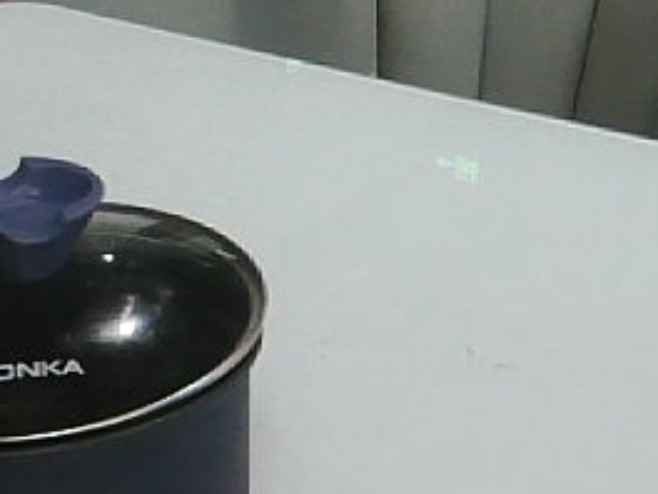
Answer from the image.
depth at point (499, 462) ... 55.0 cm
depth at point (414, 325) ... 66.7 cm
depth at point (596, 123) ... 146.6 cm
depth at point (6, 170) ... 84.9 cm
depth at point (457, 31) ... 148.1 cm
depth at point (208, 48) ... 112.5 cm
